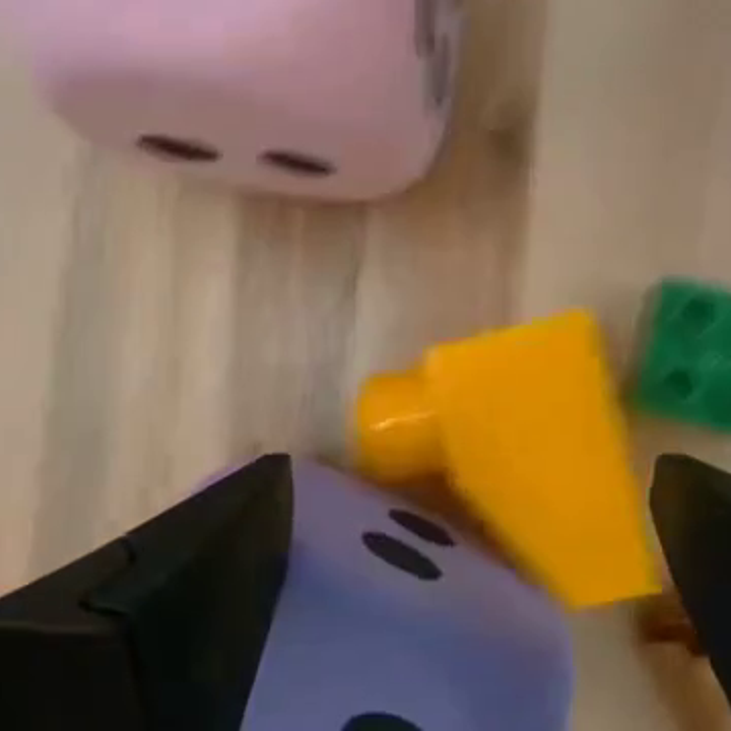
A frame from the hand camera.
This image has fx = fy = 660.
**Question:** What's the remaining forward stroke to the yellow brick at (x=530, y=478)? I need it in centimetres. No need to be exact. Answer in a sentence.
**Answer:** The gripper's remaining advance to be level with the yellow brick at (x=530, y=478) is 3 cm.

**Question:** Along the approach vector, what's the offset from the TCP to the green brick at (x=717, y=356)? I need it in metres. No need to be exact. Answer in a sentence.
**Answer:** Counting only the direction the gripper points, the green brick at (x=717, y=356) is ahead of the jaw tips by 0.04 m.

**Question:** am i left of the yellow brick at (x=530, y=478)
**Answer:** yep

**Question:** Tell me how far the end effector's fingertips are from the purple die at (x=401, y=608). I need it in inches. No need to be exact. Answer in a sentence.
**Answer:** The Euclidean distance from the gripper fingertips to the purple die at (x=401, y=608) is 1 in.

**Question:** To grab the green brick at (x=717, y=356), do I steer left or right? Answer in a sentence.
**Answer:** Compared with the jaws, the green brick at (x=717, y=356) is off to the right.

